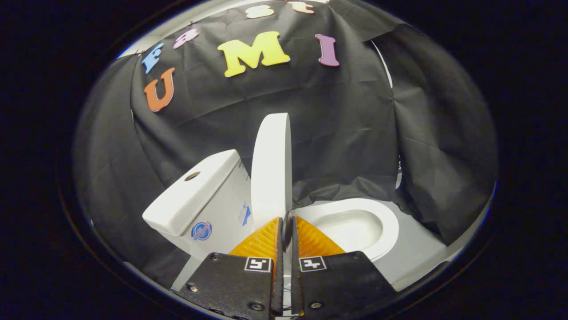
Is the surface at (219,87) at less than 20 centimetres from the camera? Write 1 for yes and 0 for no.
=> 0
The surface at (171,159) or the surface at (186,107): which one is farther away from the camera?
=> The surface at (171,159)
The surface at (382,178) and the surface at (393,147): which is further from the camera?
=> The surface at (382,178)
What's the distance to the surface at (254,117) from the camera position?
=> Around 67.8 centimetres
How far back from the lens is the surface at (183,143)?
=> Around 70.5 centimetres
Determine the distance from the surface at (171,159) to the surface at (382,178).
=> Around 138.4 centimetres
